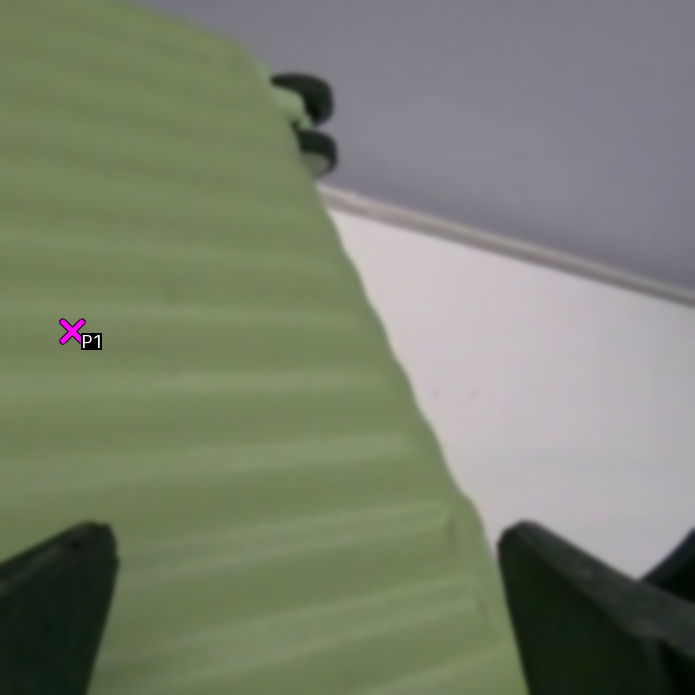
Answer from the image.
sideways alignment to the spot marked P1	Left by 8 centimetres.
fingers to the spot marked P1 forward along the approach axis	10 centimetres.
